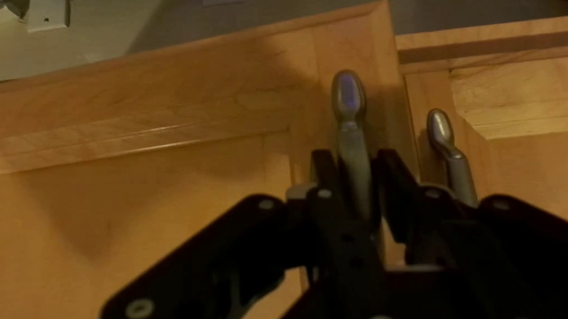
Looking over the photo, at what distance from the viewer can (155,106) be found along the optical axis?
8.05 inches

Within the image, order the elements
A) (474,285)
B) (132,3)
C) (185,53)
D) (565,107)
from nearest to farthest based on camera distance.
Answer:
1. (474,285)
2. (185,53)
3. (565,107)
4. (132,3)

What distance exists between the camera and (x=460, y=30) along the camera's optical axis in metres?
0.292

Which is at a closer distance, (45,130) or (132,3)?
(45,130)

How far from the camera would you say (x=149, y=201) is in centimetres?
22.6

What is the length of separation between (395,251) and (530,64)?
6.88 inches

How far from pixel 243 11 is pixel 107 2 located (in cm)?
23.6

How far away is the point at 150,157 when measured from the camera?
0.748 feet

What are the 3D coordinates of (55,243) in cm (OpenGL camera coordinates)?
(-13.1, -4.8, -23.5)

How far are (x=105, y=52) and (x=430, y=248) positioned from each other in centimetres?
67.4

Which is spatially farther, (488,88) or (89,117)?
(488,88)

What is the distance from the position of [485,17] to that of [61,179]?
612 mm

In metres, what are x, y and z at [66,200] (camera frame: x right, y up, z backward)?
(-0.126, -0.024, -0.236)

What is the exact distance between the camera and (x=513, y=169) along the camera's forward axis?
0.829 ft

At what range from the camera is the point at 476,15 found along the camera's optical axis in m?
0.610

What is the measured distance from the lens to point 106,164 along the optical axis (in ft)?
0.764

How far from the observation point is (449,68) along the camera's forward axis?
26.1cm

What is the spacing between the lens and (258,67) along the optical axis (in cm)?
19.9

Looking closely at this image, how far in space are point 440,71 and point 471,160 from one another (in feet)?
0.195

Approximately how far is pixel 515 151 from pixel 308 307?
22.1 centimetres

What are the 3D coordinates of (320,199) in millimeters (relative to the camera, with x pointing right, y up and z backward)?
(11, -12, -125)

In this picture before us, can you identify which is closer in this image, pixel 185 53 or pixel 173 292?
pixel 173 292

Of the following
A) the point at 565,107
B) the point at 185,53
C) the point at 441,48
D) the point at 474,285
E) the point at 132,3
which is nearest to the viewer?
the point at 474,285
